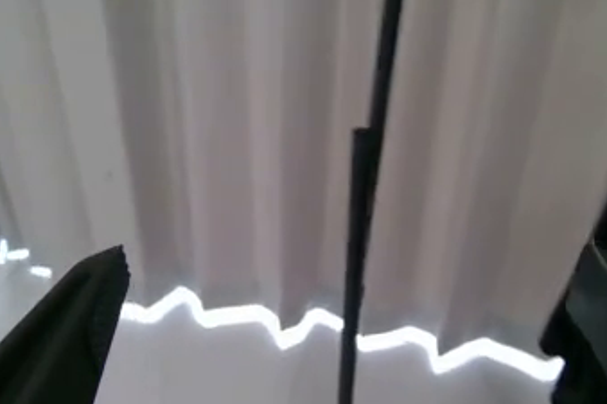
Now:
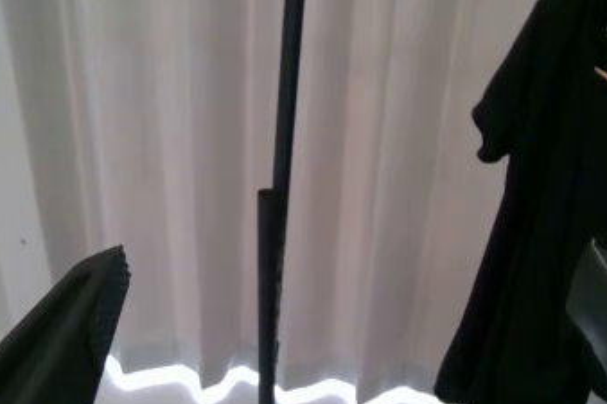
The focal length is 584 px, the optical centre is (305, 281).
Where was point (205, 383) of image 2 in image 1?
[285, 324]
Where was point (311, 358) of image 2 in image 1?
[392, 304]
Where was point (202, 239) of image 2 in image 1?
[288, 177]
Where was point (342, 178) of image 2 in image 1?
[437, 117]
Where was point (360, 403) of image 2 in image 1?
[440, 352]
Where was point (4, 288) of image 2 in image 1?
[90, 219]
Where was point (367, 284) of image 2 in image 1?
[456, 231]
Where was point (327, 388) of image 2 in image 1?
[407, 336]
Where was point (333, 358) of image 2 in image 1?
[414, 306]
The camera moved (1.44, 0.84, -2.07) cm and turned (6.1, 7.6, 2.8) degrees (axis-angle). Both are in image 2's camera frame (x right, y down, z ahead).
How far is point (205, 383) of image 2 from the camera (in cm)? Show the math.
Match in image 1: (285, 324)
Lens distortion: small
Corrected for the turn = (285, 324) rotated by (-6.1, -7.6, -2.8) degrees = (210, 391)
Parallax in y = 391 − 383 = 8 px, too small to triangulate
Depth ≈ 140.8 cm
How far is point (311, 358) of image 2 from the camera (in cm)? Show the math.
Match in image 1: (392, 304)
Lens distortion: small
Corrected for the turn = (392, 304) rotated by (-6.1, -7.6, -2.8) degrees = (317, 364)
Parallax in x = 317 − 311 = 6 px, too small to triangulate
Depth ≈ 145.9 cm
